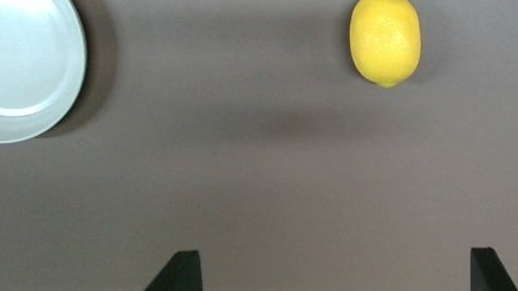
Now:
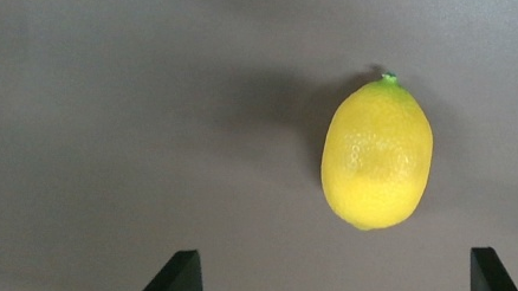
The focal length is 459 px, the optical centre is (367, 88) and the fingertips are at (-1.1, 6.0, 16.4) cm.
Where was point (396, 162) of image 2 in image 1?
[394, 28]
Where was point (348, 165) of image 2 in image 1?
[365, 39]
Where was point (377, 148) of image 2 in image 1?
[380, 23]
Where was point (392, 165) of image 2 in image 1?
[391, 30]
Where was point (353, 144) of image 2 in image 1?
[364, 25]
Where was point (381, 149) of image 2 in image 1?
[382, 23]
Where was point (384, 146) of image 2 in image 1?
[384, 20]
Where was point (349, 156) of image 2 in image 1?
[364, 33]
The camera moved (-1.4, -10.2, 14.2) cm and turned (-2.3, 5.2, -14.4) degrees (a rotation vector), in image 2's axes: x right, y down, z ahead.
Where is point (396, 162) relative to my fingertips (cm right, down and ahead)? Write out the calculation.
Match in image 1: (394, 28)
Lens distortion: small
Corrected for the turn = (394, 28) rotated by (2.3, -5.2, 14.4) degrees = (369, 13)
Shift in y = 13 - 162 = -149 px
Pixels from centre = 13 - 88 = -75 px
Depth = (focal length × move down - pixels from centre × move ahead) / shift = (459 × (-10.2) - (-75) × 14.2) / (-149) = (-4681.8 - (-1065)) / (-149) = -3616.8 / (-149) = 24.3 cm
Right of the camera = (x - centre x) × depth / focal length = (396 - 367) × 24.3 / 459 = 1.5 cm
Down from the camera = (y - centre y) × depth / focal length = (162 - 88) × 24.3 / 459 = 3.9 cm
From the fingertips = (right, down, depth) - fingertips = (1.5, 3.9, 24.3) - (-1.1, 6.0, 16.4) = (2.6, -2.1, 7.9) cm
If I closed now, would that point be between the fingertips? no
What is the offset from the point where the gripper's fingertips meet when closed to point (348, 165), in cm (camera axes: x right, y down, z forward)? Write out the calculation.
Match in image 1: (365, 39)
Lens distortion: small
Corrected for the turn = (365, 39) rotated by (2.3, -5.2, 14.4) degrees = (338, 16)
Shift in y = 16 - 165 = -149 px
Pixels from centre = 16 - 88 = -72 px
Depth = (focal length × move down - pixels from centre × move ahead) / shift = (459 × (-10.2) - (-72) × 14.2) / (-149) = (-4681.8 - (-1022.4)) / (-149) = -3659.4 / (-149) = 24.6 cm
Right of the camera = (x - centre x) × depth / focal length = (348 - 367) × 24.6 / 459 = -1.0 cm
Down from the camera = (y - centre y) × depth / focal length = (165 - 88) × 24.6 / 459 = 4.1 cm
From the fingertips = (right, down, depth) - fingertips = (-1.0, 4.1, 24.6) - (-1.1, 6.0, 16.4) = (0.1, -1.9, 8.2) cm
If I closed now, would that point be between the fingertips? no
